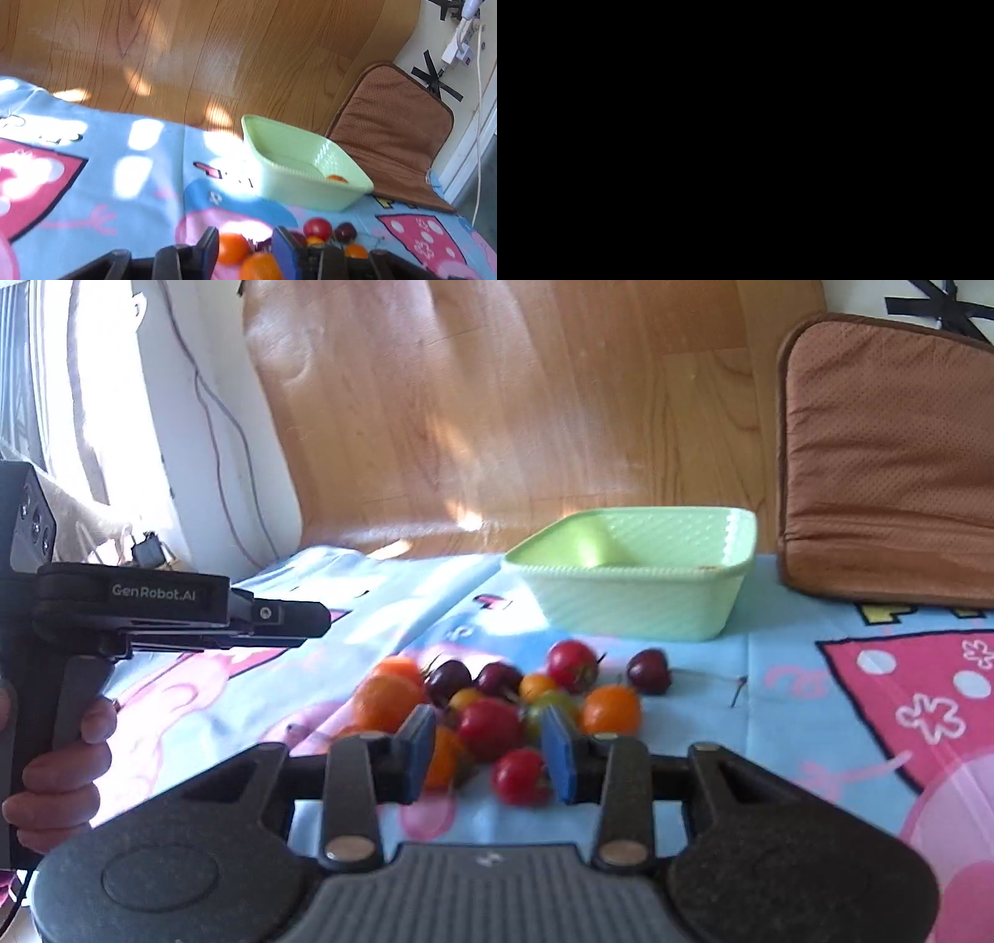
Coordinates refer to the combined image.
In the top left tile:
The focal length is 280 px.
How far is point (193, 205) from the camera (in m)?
0.273
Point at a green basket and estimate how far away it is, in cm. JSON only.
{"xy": [322, 190], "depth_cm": 32.4}
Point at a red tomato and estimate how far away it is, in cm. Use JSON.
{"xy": [317, 228], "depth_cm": 27.9}
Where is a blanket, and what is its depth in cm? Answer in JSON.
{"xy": [101, 180], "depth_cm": 25.2}
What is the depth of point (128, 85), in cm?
42.9
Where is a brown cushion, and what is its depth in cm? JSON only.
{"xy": [393, 132], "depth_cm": 57.0}
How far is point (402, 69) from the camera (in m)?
0.495
